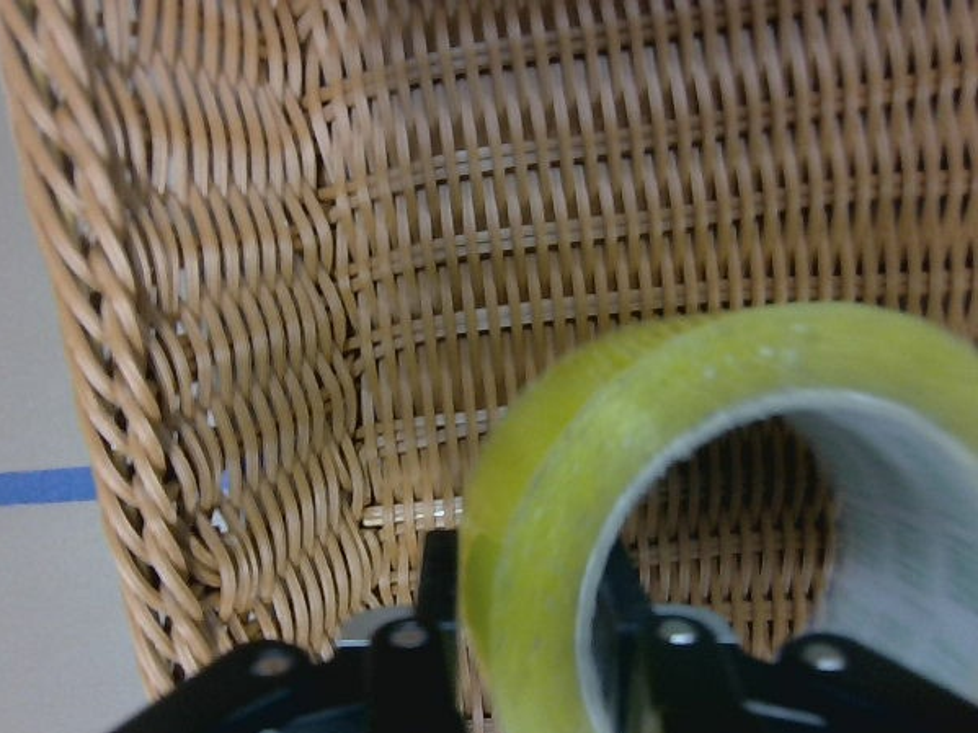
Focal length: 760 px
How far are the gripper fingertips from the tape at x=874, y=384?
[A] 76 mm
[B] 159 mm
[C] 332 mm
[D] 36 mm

A

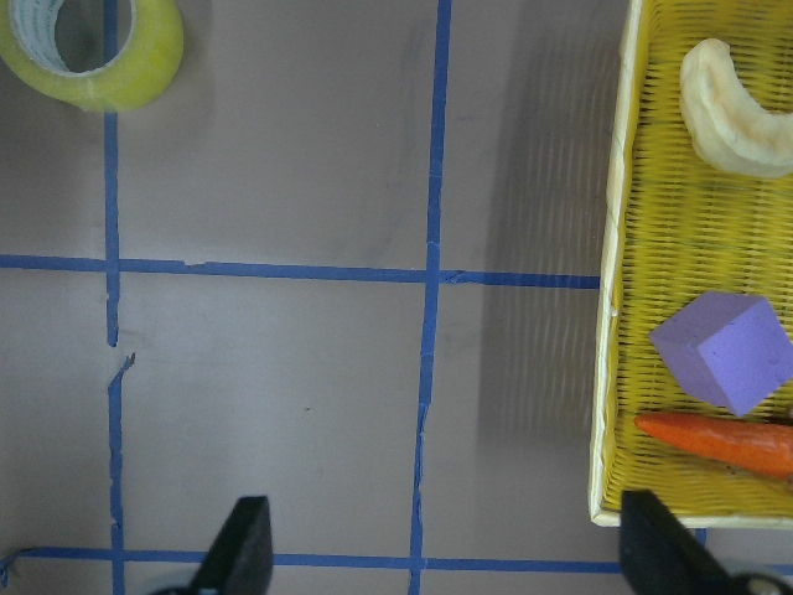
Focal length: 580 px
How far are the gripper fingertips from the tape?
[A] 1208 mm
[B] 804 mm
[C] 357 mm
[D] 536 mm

C

